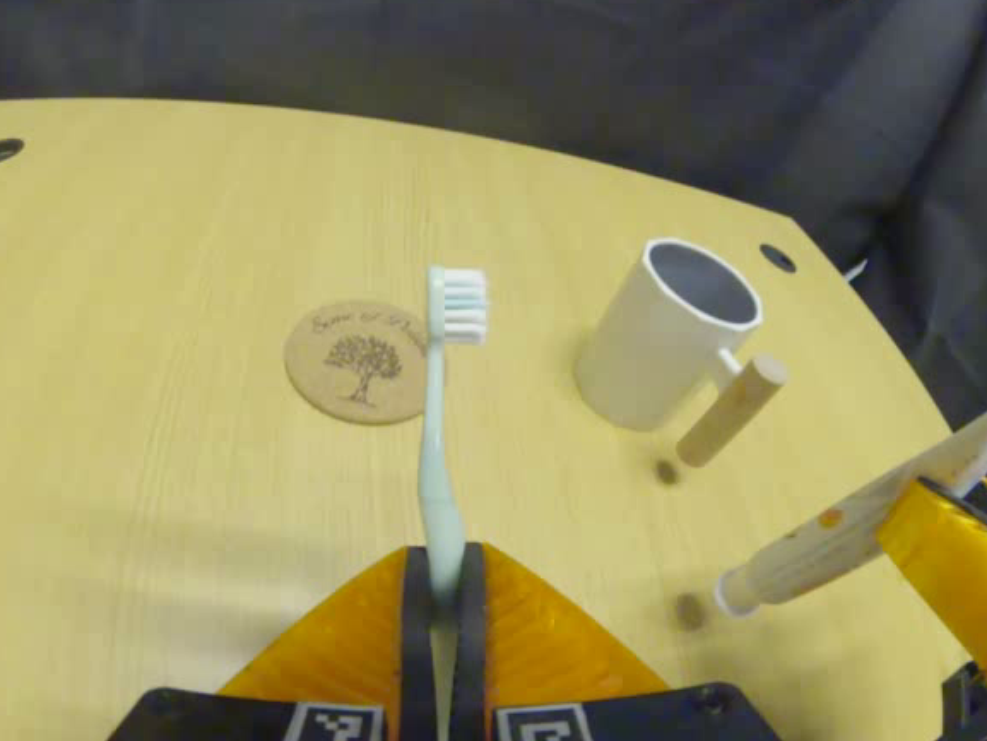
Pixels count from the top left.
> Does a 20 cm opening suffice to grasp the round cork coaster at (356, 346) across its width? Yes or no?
yes
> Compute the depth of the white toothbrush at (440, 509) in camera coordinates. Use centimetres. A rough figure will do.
Approximately 14 cm.
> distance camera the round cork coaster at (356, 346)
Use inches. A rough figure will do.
About 14 in from the camera.
